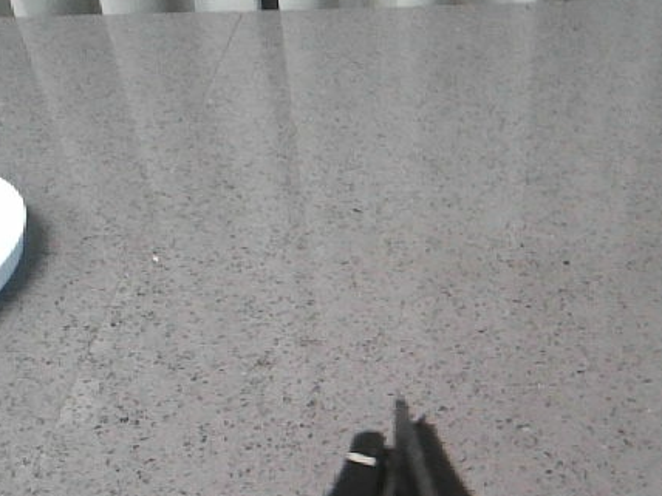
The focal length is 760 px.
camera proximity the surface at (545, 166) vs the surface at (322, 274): surface at (322, 274)
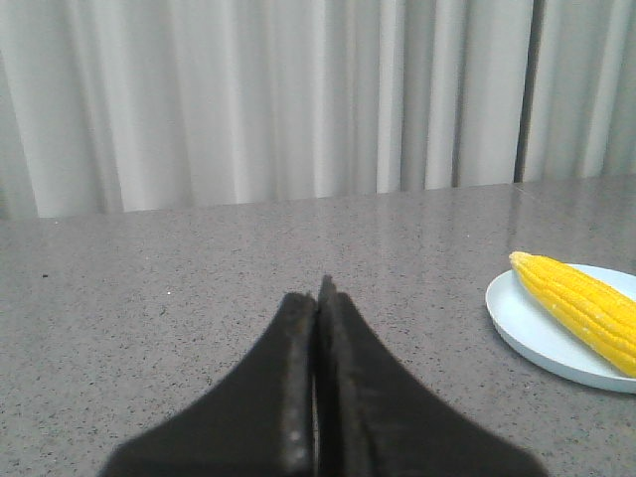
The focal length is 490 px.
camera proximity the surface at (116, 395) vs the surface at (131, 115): surface at (116, 395)
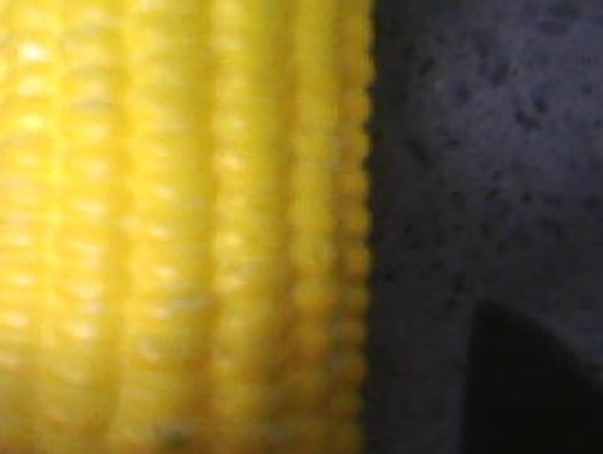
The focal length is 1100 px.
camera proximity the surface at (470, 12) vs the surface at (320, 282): surface at (320, 282)
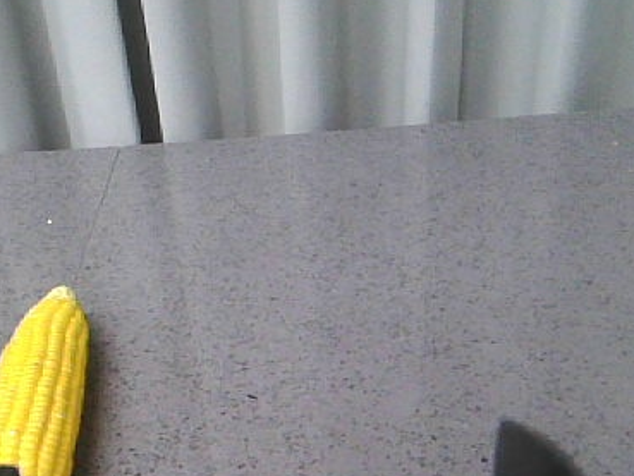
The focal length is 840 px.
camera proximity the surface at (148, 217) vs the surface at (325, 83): surface at (148, 217)
